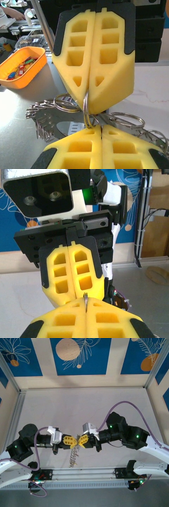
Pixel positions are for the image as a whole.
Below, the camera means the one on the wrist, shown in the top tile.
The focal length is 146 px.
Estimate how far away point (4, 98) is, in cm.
60.5
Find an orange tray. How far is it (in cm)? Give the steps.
Location: (27, 74)
Opposite edges: (3, 85), (40, 47)
Span in pixels = √((40 − 3)² + (85 − 47)²) = 53 px
Real span ≈ 24.5 cm
Depth = focal length × real span / span in pixels = 146 × 24.5 / 53 = 67.5 cm
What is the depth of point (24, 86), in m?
0.630
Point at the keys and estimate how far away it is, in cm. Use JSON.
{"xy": [20, 68], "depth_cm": 71.9}
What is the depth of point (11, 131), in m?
0.494
